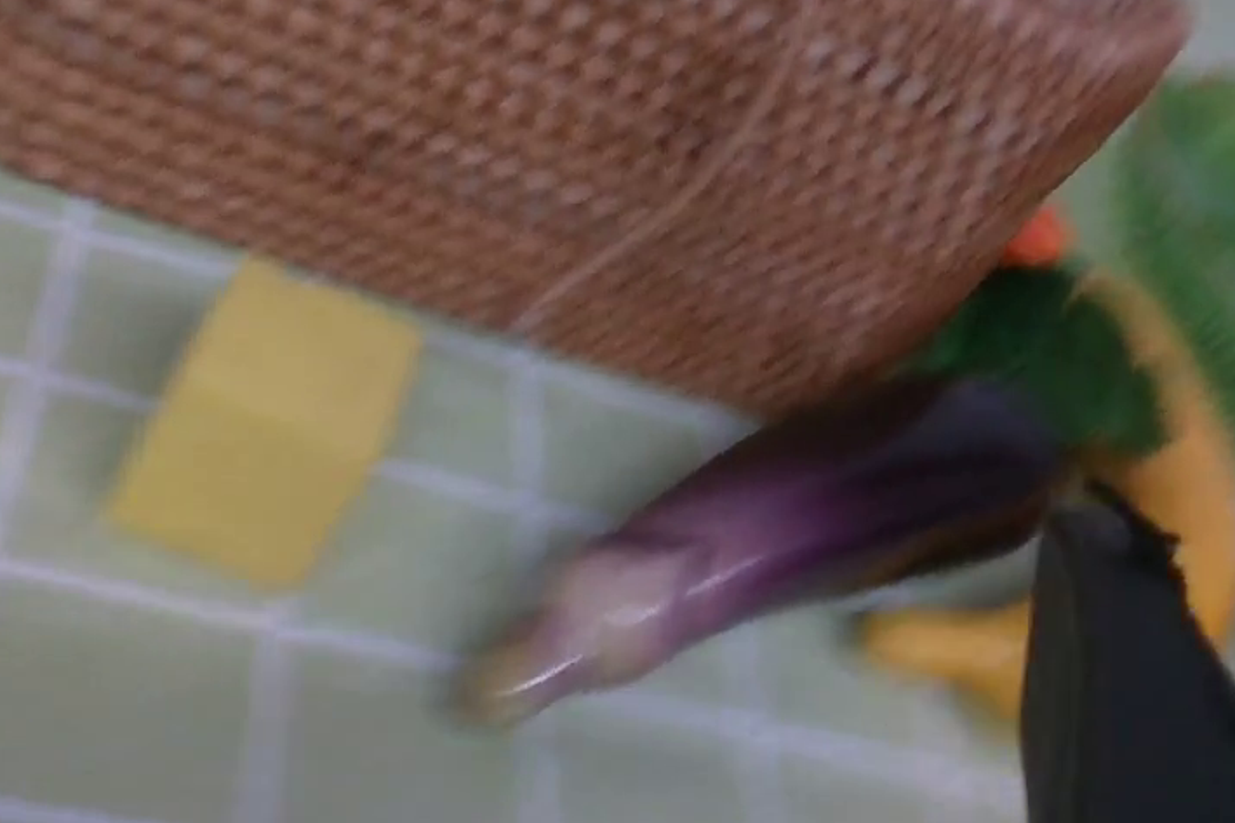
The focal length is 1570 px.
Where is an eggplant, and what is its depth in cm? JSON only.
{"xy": [894, 484], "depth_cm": 32.6}
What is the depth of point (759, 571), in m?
0.299
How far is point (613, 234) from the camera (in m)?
0.318
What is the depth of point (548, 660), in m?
0.268
